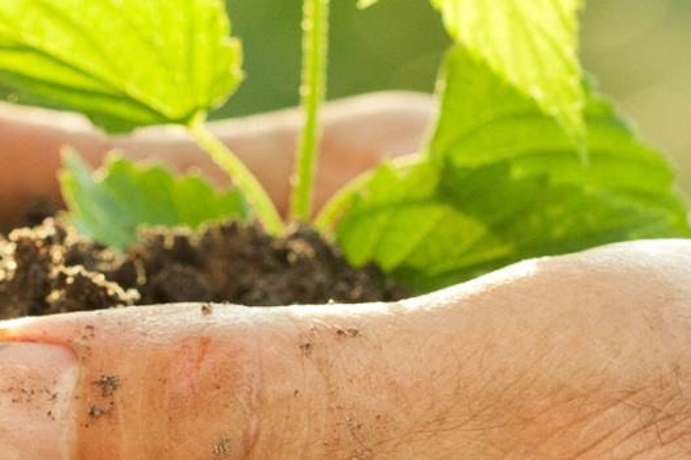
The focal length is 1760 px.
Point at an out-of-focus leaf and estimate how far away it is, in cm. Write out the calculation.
Location: (140, 197)
Endpoints: (63, 196), (246, 205)
Size in pixels = sqrt((246 - 63)^2 + (205 - 196)^2) = 183 px
Physical size ≈ 2.7 cm
Distance = focal length * physical size / size in pixels = 1760 * 2.7 / 183 = 26.0 cm
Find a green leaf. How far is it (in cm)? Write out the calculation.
Location: (506, 188)
Endpoints: (321, 224), (667, 167)
Size in pixels = sqrt((667 - 321)^2 + (224 - 167)^2) = 351 px
Physical size ≈ 4.9 cm
Distance = focal length * physical size / size in pixels = 1760 * 4.9 / 351 = 24.6 cm
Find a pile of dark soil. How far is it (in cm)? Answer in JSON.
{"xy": [84, 274], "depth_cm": 21.0}
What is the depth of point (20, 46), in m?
0.234
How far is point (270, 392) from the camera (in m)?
0.175
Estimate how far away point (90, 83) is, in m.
0.236
